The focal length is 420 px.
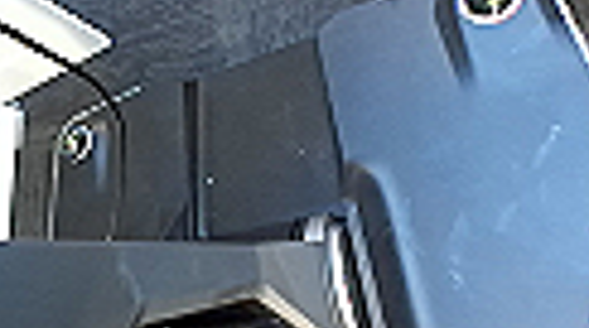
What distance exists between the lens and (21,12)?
24.85 inches

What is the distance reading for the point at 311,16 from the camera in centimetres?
81.1

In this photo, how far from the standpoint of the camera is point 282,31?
82.6 cm

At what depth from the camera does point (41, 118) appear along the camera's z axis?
870mm

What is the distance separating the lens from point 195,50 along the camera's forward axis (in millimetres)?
879

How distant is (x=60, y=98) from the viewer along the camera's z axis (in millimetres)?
861

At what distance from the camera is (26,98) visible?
35.06 inches

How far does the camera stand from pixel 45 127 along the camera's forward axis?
33.85 inches

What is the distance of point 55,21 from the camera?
27.52 inches
